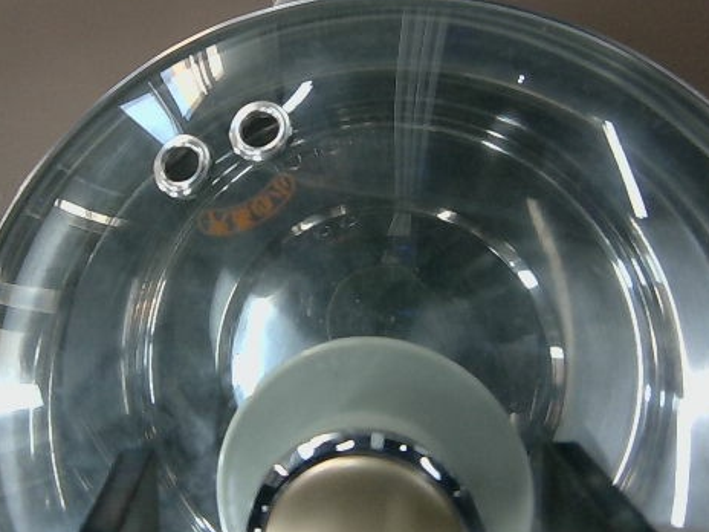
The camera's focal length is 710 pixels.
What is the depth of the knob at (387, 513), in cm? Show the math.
Physical span ≈ 3.4 cm
Edges: (269, 513), (459, 513)
Span in the image = 459 - 269 = 190 px
Distance from the camera = focal length * physical span / span in the image = 710 * 3.4 / 190 = 12.7 cm
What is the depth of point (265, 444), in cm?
14.7
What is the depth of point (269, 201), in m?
0.25
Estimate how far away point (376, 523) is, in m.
0.12
